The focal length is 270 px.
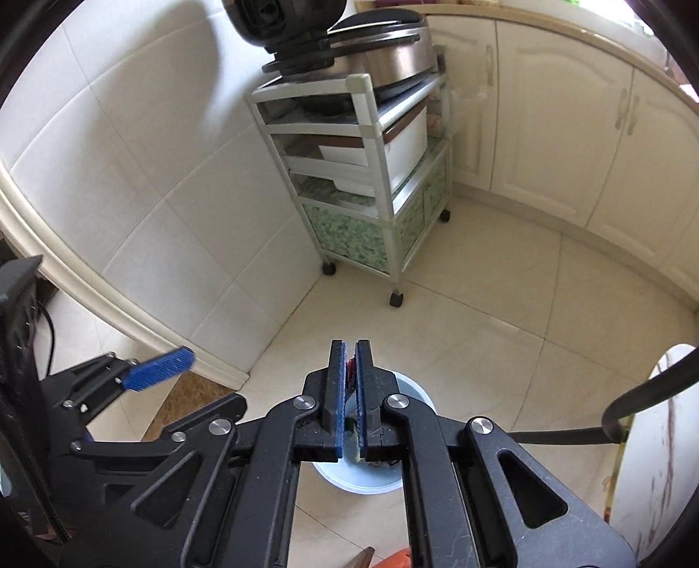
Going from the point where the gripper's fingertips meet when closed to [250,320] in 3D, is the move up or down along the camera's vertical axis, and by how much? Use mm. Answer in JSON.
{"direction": "down", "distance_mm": 76}

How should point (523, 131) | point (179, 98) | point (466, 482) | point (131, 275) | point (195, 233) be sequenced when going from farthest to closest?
1. point (523, 131)
2. point (195, 233)
3. point (131, 275)
4. point (179, 98)
5. point (466, 482)

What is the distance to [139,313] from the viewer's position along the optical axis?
451mm

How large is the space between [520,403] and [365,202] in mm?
671

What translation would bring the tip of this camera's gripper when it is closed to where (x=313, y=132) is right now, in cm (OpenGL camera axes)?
(-6.7, 33.1, -34.1)

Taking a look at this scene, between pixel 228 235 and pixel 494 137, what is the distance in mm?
849

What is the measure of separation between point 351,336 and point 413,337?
185 mm

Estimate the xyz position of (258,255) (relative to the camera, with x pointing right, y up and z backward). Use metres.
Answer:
(-0.241, 0.074, -0.707)

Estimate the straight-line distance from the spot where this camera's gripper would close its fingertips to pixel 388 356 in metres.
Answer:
0.659

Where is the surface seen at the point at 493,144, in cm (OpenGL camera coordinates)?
(48.4, 45.5, -71.3)

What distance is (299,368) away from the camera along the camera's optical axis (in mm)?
796

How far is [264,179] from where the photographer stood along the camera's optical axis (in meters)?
0.621

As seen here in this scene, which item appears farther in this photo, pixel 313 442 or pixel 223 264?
pixel 223 264

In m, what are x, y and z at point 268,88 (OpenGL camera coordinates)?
(-0.159, 0.391, -0.425)

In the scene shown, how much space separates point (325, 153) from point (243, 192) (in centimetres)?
21.6

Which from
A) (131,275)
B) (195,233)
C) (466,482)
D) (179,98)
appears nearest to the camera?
(466,482)

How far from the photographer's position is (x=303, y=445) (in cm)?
6.5

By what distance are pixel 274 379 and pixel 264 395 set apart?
0.063 metres

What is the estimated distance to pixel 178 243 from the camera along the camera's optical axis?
495 millimetres

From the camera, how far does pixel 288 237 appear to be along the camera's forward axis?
770mm

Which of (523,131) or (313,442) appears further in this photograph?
(523,131)

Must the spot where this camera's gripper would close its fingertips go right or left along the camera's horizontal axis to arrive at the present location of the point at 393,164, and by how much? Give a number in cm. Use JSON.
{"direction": "right", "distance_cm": 9.9}

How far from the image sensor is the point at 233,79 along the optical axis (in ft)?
1.382

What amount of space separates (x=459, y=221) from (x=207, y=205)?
84.8cm

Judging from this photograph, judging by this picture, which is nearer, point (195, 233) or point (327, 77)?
point (327, 77)

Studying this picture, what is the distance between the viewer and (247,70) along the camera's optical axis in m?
0.432

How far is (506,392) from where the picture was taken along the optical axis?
0.602 meters
